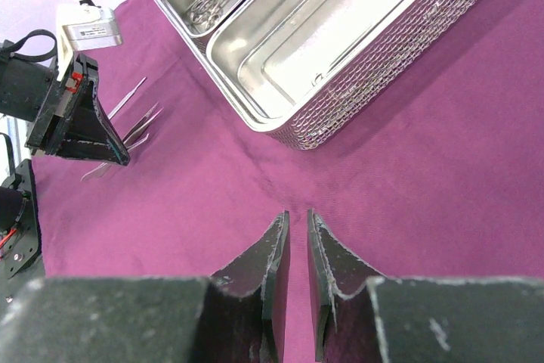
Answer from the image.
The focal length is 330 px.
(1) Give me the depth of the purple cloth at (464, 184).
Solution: About 0.231 m.
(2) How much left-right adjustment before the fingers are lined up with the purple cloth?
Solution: Right 0.117 m.
